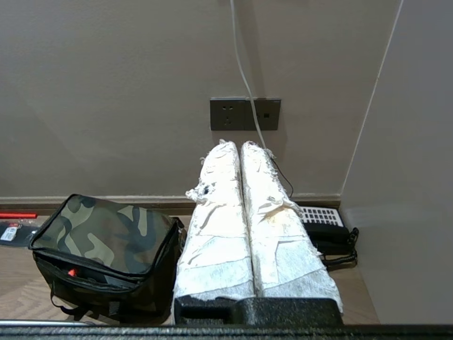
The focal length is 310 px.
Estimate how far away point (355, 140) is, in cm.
83.7
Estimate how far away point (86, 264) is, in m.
0.68
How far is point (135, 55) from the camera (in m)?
0.70
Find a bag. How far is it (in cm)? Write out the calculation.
Pixel: (104, 233)
Opposite edges: (91, 310), (115, 202)
Apparent span = √((115 − 91)² + (310 − 202)²) = 111 px
True span ≈ 26.5 cm
Distance = focal length × true span / apparent span = 310 × 26.5 / 111 = 74.0 cm
